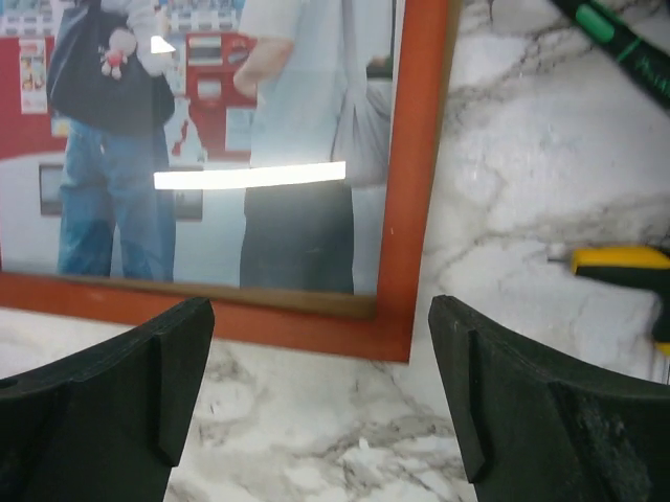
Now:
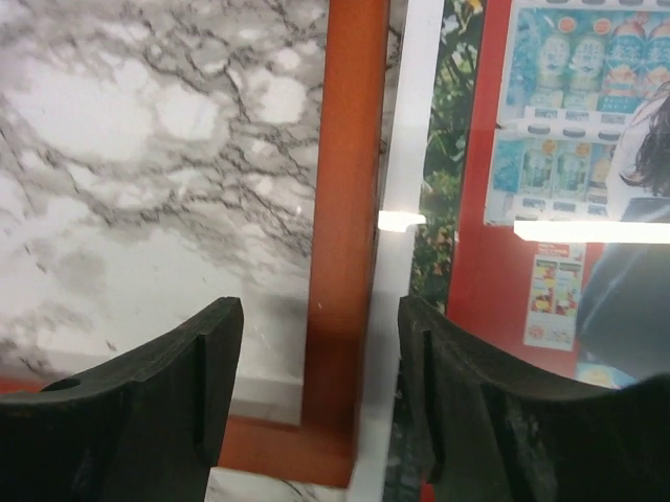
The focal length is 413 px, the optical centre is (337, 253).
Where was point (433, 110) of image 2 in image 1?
out of view
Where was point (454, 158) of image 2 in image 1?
out of view
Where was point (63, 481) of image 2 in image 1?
on the gripper
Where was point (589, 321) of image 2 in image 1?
[54, 91]
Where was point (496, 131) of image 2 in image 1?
out of view
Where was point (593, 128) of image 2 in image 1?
out of view
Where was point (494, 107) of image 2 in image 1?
out of view
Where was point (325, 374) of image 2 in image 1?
out of view
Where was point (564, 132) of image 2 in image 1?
out of view
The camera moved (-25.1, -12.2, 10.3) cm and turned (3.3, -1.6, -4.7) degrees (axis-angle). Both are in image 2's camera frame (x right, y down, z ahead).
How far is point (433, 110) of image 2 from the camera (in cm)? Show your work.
Match in image 1: out of view, so can't triangulate
Estimated depth ≈ 16.1 cm
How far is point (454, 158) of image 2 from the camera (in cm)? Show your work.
Match in image 1: out of view, so can't triangulate
Estimated depth ≈ 16.0 cm
